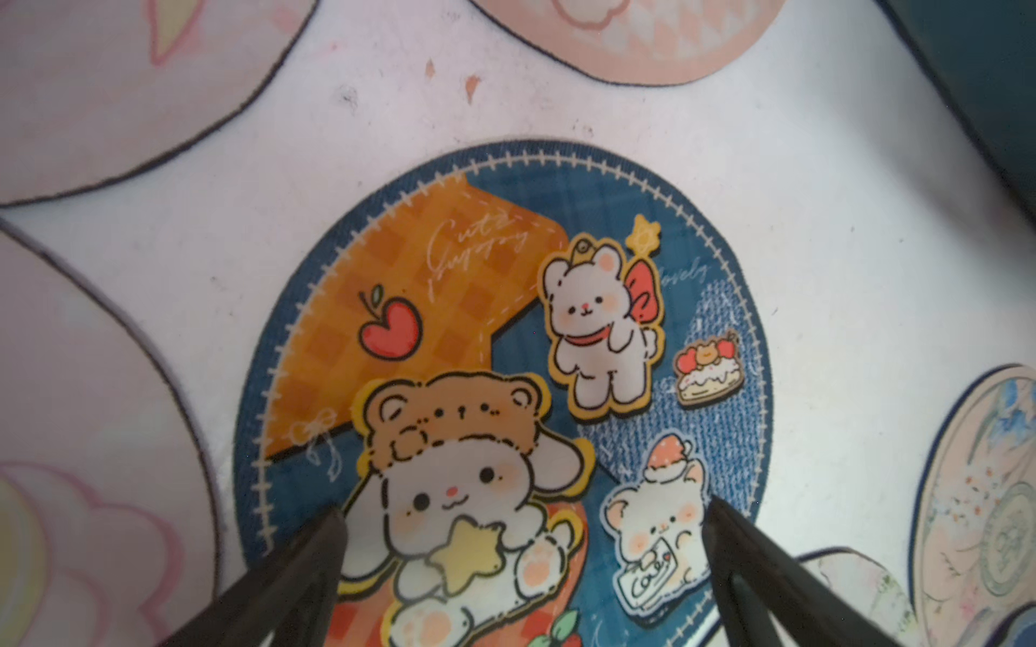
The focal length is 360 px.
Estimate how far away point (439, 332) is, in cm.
10.5
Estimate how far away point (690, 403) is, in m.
0.134
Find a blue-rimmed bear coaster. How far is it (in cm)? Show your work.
Location: (509, 385)
Endpoints: (244, 391), (771, 395)
Size in the image = √((771 - 244)² + (395 - 391)²) = 527 px
Real size ≈ 18.0 cm
Distance = focal length · real size / size in the image = 360 · 18.0 / 527 = 12.3 cm
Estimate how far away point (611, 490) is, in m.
0.124
